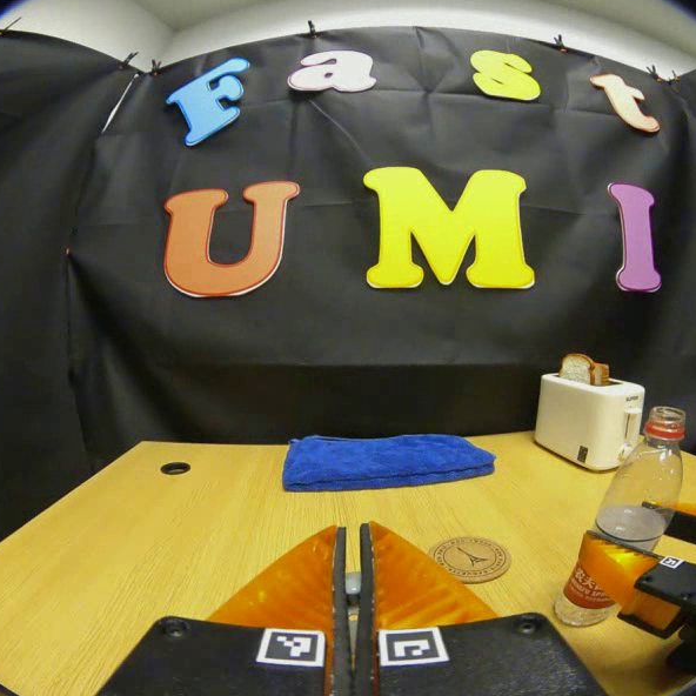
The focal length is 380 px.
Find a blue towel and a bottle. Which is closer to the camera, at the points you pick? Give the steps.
Blue towel: at (415, 459), depth ≈ 58.1 cm
Bottle: at (650, 474), depth ≈ 17.6 cm
Compare the depths: 17.6 < 58.1
Closer to the camera: bottle
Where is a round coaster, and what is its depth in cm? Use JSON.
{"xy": [473, 556], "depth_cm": 35.2}
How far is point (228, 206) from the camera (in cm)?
71.1
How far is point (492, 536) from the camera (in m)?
0.391
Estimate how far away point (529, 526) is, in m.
0.403
